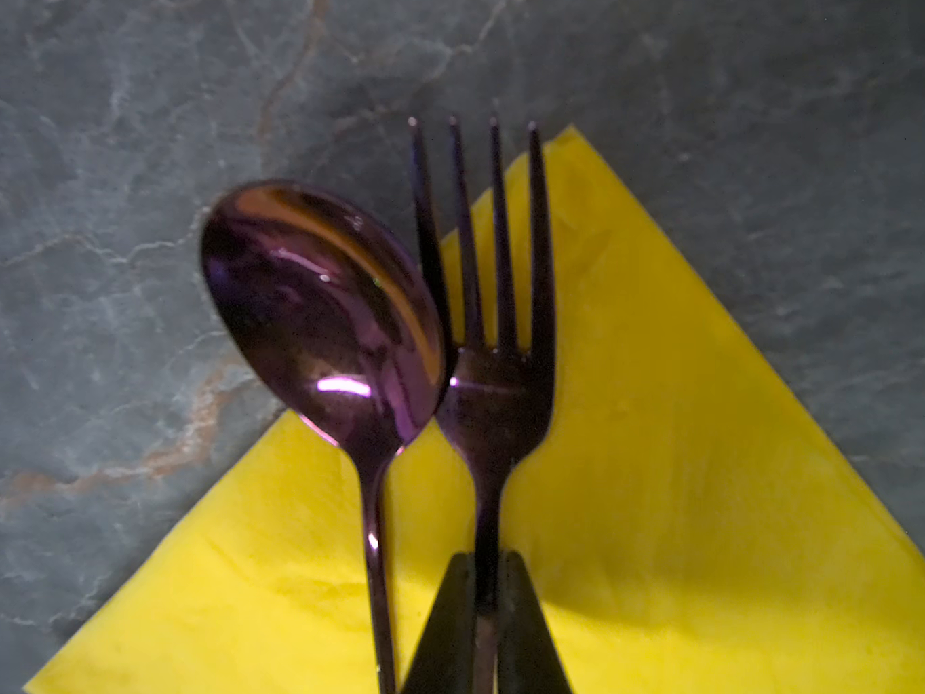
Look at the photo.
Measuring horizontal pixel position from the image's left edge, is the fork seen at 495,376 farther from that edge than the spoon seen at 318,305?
yes

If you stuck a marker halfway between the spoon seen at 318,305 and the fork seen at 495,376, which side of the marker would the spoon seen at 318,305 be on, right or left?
left

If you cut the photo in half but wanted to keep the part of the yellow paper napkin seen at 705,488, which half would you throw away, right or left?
left

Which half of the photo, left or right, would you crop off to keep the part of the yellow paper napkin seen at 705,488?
left

